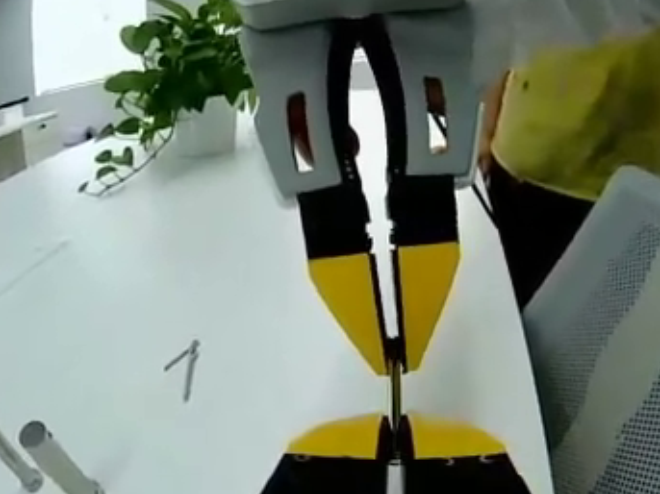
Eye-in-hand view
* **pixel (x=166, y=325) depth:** 33.8 centimetres
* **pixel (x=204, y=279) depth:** 40.2 centimetres
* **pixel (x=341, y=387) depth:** 27.0 centimetres
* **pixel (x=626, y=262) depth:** 23.0 centimetres
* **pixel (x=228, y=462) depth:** 21.7 centimetres
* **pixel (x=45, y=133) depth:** 246.1 centimetres
